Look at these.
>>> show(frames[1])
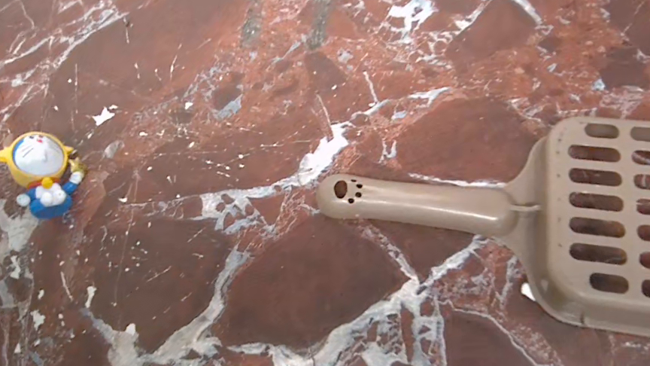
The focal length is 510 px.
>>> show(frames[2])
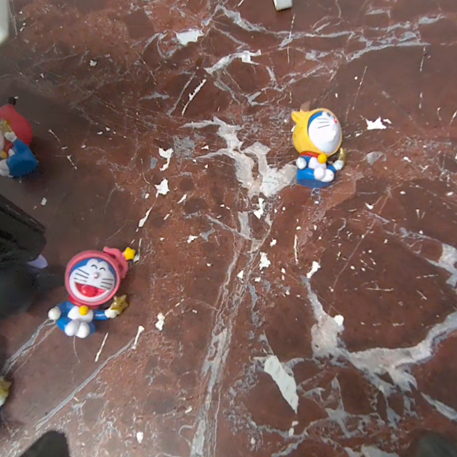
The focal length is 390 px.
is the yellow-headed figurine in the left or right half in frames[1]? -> left
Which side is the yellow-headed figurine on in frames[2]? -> right
